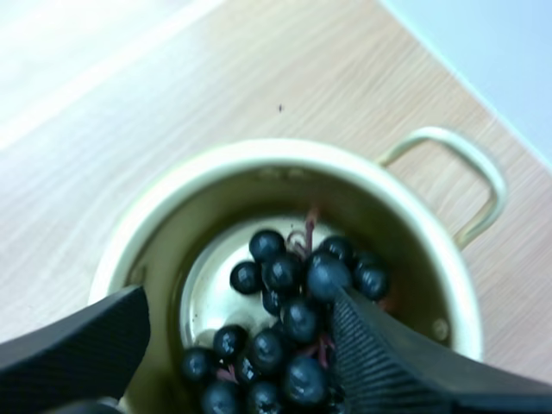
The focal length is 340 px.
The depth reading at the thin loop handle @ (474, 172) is 0.23 m.
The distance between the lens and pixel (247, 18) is 0.25 m.
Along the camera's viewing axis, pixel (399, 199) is 0.15 m out.
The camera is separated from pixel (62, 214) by 0.22 m.
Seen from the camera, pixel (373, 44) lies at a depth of 0.25 m.
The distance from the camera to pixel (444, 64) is 0.24 m.
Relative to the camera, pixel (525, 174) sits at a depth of 0.23 m.
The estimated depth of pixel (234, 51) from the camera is 0.25 m.
